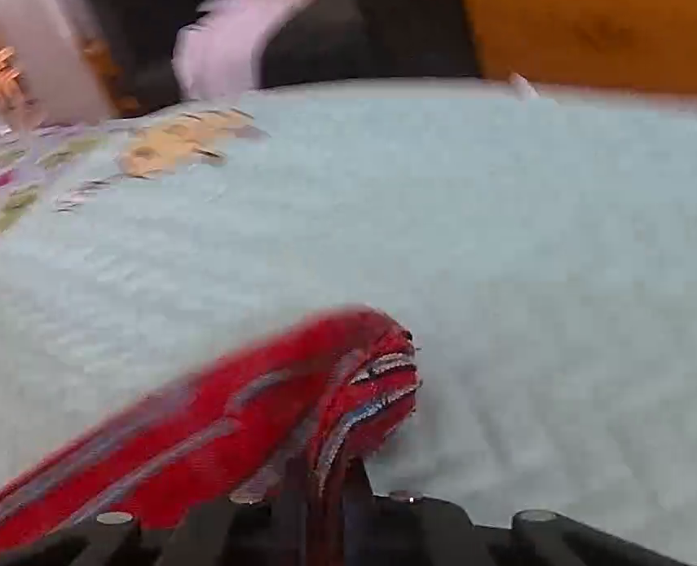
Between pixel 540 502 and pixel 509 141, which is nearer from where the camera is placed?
pixel 540 502

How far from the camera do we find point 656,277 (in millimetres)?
169

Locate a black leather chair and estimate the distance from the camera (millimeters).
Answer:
(329, 47), 892 millimeters

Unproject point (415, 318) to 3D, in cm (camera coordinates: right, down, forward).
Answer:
(2.1, 1.1, 19.0)

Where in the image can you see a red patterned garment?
(202, 442)

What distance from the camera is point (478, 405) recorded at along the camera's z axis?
16.0 cm

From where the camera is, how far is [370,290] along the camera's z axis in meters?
0.20

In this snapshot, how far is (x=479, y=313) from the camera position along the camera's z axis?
0.18 m

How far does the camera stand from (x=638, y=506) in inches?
4.87

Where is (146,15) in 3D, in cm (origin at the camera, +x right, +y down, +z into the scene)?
(-40.2, -55.0, 110.8)

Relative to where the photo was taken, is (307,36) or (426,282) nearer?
(426,282)

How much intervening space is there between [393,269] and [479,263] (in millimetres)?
30

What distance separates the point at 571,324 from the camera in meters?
0.17

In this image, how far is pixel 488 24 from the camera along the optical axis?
2.874 feet

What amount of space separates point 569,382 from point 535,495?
0.03 meters

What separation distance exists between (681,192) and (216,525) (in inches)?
7.28

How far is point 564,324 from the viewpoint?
169 mm

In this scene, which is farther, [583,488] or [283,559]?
[583,488]

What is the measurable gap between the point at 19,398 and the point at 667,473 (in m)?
0.24
